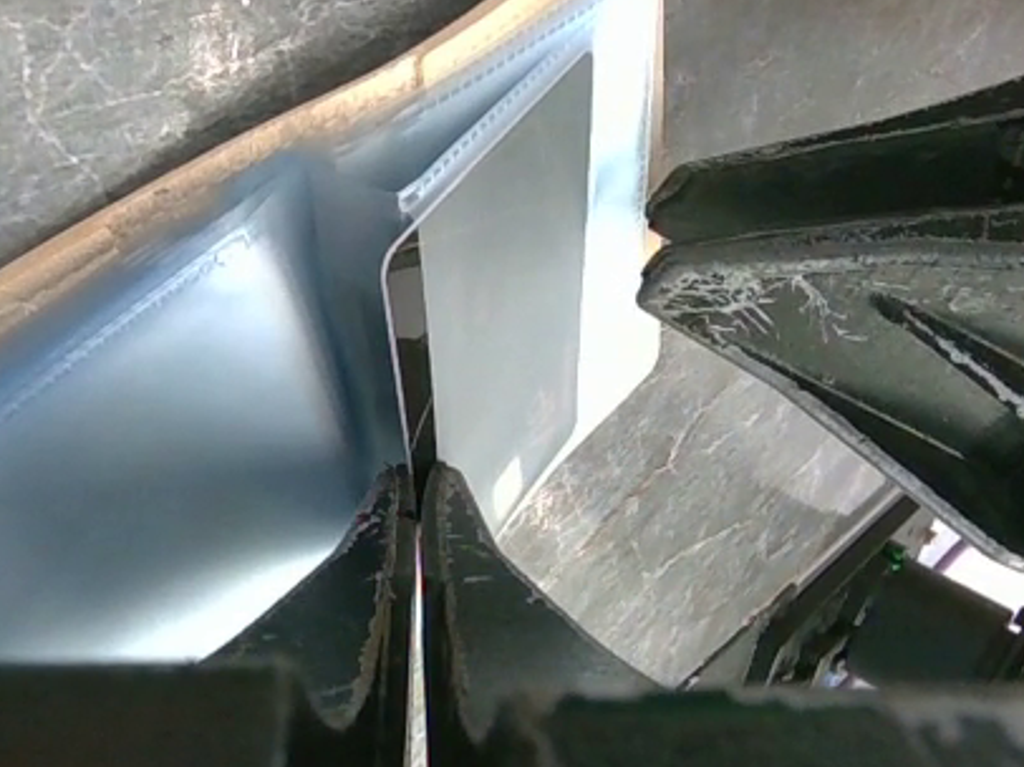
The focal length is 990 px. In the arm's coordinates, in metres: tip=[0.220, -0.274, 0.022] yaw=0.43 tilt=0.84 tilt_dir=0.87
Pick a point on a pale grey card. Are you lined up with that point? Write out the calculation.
Pale grey card: pixel (510, 288)
Where the gripper would land if lowered straight down: (349, 454)
Gap right in the picture ≈ 0.022 m
Gap up in the picture ≈ 0.026 m
Picture right, in the arm's axes = (cos(yaw), sin(yaw)) = (cos(0.43), sin(0.43)) = (0.909, 0.417)
Picture up, in the arm's axes = (-sin(yaw), cos(yaw)) = (-0.417, 0.909)
Move = gap right * picture right + gap up * picture up = 0.022 * (0.909, 0.417) + 0.026 * (-0.417, 0.909) = (0.009, 0.033) m
New position = tip + move = (0.220, -0.274) + (0.009, 0.033) = (0.229, -0.241) m
Distance to move = sqrt(0.009^2 + 0.033^2) = 0.034 m
Lined up (within 0.02 m)? 0.034 >= 0.02, so no
